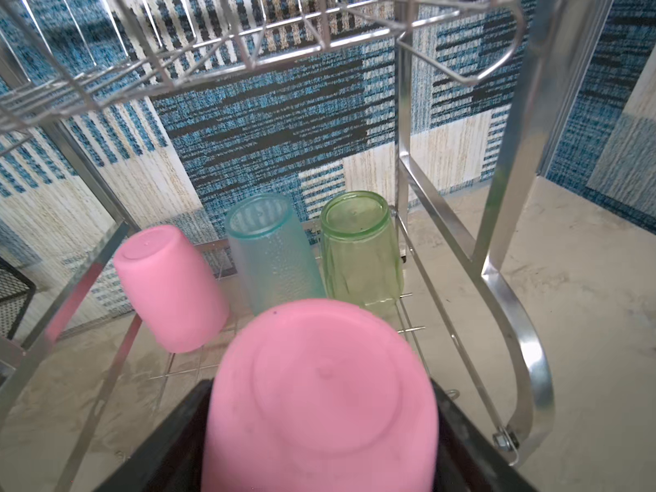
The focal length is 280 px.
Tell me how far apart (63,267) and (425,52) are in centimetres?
55.5

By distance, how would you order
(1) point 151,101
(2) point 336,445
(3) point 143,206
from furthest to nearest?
(3) point 143,206 → (1) point 151,101 → (2) point 336,445

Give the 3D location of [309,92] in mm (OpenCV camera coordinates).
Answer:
(-24, -181, 347)

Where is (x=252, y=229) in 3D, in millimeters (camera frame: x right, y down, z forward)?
(-59, -12, 213)

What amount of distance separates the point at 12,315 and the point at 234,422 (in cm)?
42.4

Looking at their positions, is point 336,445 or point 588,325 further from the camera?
point 588,325

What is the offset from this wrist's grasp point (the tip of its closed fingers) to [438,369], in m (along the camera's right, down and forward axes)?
(0.116, 0.066, 0.190)

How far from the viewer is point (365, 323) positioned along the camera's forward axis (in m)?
0.09

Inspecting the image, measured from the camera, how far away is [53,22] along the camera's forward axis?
0.777 ft

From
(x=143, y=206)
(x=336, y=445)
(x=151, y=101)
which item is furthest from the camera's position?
(x=143, y=206)

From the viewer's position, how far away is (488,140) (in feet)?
1.58

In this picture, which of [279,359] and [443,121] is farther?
[443,121]

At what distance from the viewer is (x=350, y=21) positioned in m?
0.32

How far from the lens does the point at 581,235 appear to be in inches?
14.95

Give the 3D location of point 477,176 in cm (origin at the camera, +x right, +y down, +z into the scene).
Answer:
(27.3, -11.8, 51.9)

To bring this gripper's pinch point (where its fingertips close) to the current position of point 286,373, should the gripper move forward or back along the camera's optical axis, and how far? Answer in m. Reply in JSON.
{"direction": "back", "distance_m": 0.022}

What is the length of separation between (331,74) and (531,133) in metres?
0.29

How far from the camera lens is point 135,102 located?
0.956ft

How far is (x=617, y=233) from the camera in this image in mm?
373

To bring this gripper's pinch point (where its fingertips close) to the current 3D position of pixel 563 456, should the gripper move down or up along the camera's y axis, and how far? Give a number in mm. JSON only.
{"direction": "down", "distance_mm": 105}

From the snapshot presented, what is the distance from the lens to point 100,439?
11.06 inches

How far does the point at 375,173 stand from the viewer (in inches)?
17.52

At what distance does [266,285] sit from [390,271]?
11.1cm

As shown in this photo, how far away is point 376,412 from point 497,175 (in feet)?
0.40

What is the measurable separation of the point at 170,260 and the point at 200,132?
6.82 inches

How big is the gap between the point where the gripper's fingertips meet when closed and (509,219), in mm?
128
